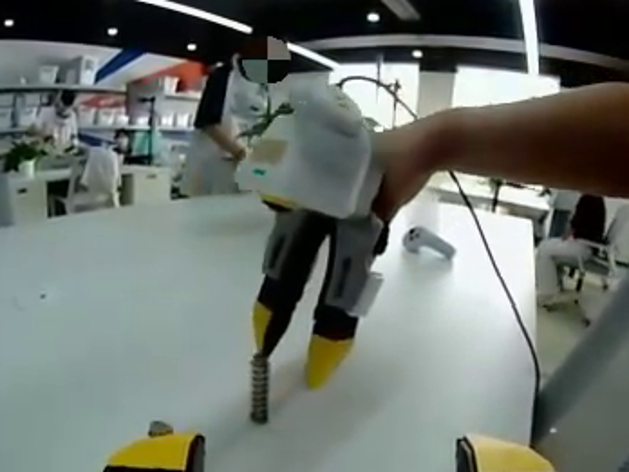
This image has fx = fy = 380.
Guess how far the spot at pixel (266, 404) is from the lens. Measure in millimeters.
about 272mm
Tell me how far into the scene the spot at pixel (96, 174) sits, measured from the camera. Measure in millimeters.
about 2534mm
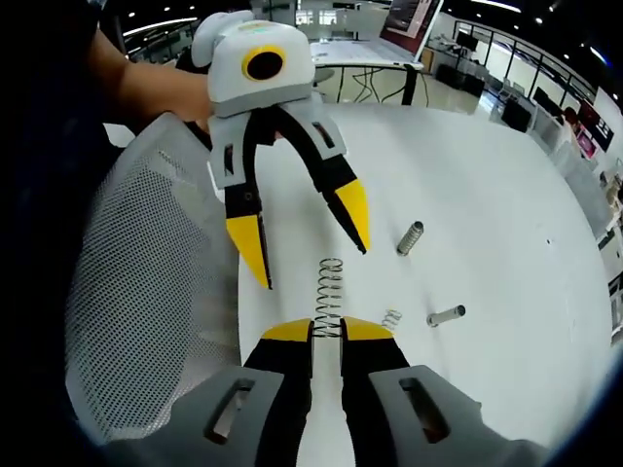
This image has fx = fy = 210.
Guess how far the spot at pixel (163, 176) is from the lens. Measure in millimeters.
about 178mm
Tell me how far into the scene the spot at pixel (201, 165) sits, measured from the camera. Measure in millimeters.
about 233mm
